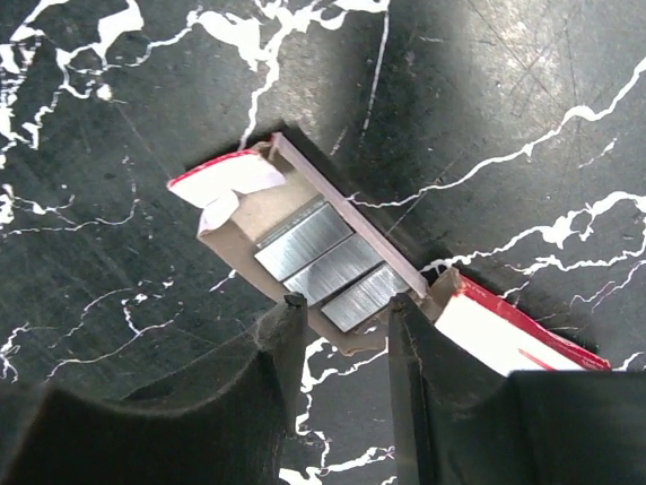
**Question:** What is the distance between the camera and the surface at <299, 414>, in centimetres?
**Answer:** 20.2

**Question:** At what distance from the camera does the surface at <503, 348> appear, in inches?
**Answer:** 5.6

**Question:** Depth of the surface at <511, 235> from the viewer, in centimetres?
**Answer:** 14.9

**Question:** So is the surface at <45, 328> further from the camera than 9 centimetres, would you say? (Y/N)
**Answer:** Y

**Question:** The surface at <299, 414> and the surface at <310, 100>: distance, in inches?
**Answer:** 5.0

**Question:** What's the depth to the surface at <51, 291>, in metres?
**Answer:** 0.191

